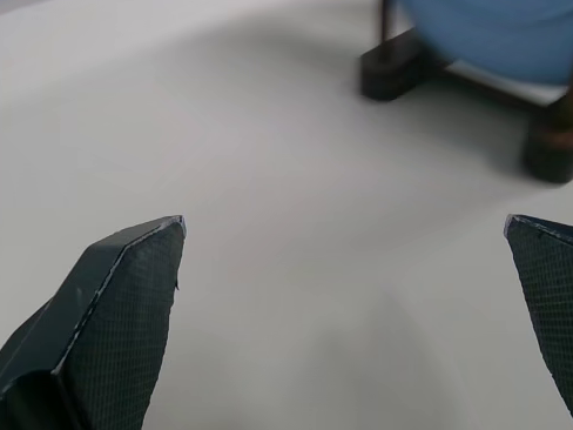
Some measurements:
How much farther away does the surface at (x=457, y=0) sit than the surface at (x=445, y=395)?
Answer: Roughly 6.7 centimeters farther from the camera.
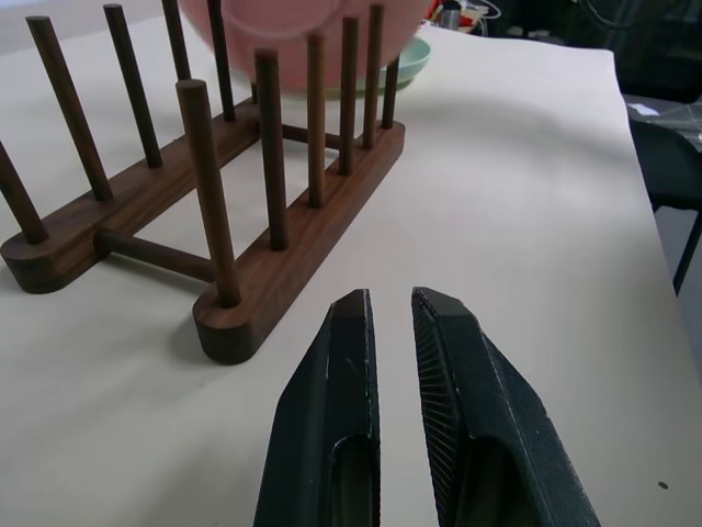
How much farther away does the surface at (x=624, y=197) sit than the surface at (x=101, y=255)?
Answer: Roughly 7.5 centimeters farther from the camera.
